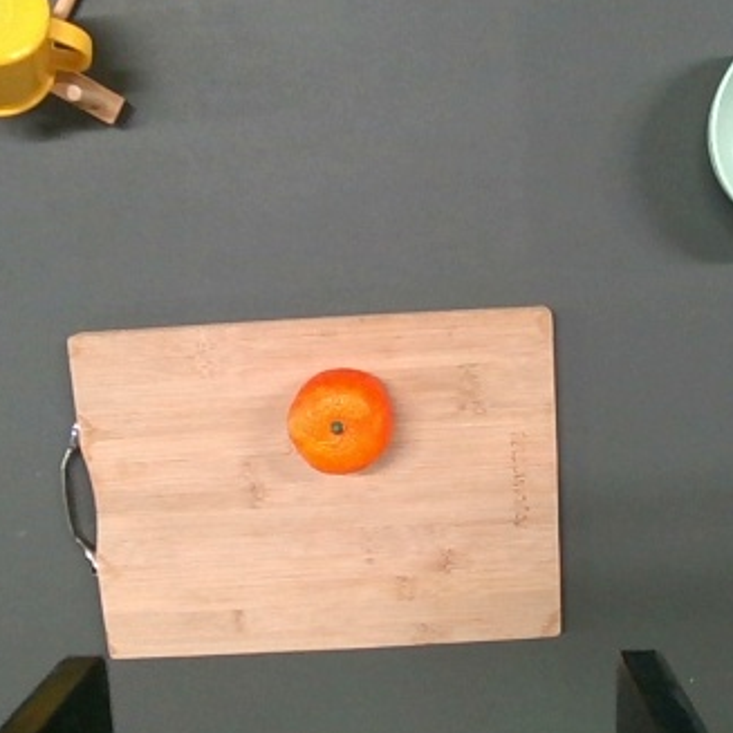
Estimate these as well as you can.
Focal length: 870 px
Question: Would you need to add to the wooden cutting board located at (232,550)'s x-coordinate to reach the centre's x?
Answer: yes

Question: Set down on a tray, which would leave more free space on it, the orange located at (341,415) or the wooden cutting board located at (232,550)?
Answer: the orange

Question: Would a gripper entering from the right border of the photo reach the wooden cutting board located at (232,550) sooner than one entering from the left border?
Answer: no

